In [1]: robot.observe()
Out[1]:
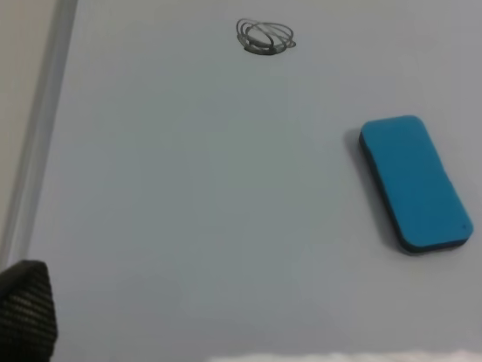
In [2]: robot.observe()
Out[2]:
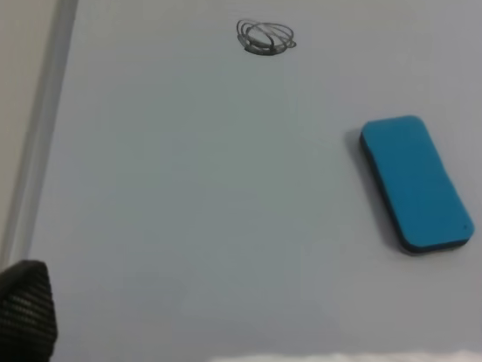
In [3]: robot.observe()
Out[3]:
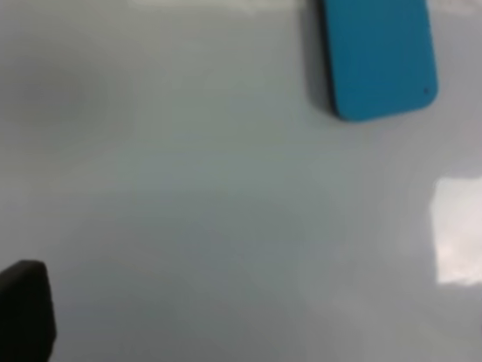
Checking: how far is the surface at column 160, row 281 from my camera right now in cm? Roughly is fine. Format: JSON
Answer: {"estimate_cm": 28}
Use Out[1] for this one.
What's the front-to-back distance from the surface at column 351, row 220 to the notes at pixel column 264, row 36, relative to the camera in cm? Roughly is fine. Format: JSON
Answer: {"estimate_cm": 11}
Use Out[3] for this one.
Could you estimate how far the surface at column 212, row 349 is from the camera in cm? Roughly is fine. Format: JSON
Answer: {"estimate_cm": 29}
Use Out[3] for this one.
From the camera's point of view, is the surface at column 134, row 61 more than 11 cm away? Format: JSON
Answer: {"estimate": true}
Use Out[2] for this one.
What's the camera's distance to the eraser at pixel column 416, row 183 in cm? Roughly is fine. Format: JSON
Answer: {"estimate_cm": 46}
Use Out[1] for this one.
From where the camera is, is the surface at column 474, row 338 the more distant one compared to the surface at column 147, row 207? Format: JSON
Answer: {"estimate": false}
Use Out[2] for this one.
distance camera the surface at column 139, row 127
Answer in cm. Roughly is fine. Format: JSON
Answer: {"estimate_cm": 52}
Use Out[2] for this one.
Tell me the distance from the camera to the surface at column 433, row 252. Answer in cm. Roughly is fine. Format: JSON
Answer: {"estimate_cm": 44}
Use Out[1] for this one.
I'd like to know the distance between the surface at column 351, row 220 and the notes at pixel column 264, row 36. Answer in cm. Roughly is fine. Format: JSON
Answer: {"estimate_cm": 23}
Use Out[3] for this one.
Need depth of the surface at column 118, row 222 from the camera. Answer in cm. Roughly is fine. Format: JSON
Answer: {"estimate_cm": 28}
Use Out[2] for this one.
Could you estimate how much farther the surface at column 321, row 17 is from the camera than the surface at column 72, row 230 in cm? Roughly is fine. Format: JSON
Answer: {"estimate_cm": 12}
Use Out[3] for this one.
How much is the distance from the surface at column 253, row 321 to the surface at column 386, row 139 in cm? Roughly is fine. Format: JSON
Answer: {"estimate_cm": 12}
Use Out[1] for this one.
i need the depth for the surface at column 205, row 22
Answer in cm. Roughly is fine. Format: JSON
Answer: {"estimate_cm": 59}
